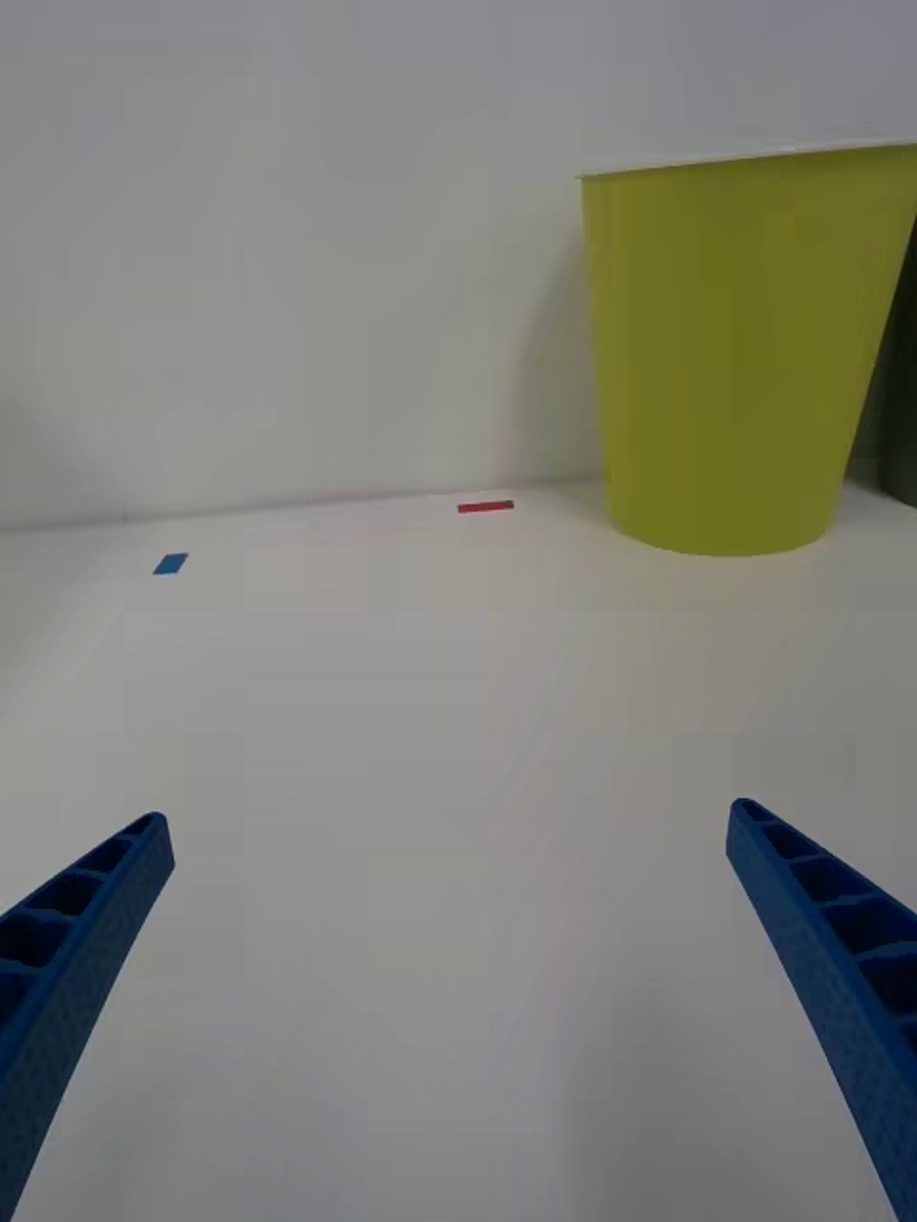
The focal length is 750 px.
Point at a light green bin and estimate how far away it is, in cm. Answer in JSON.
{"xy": [736, 350], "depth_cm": 42.9}
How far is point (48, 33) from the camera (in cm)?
48.8
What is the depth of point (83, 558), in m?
0.59
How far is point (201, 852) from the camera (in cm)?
30.1
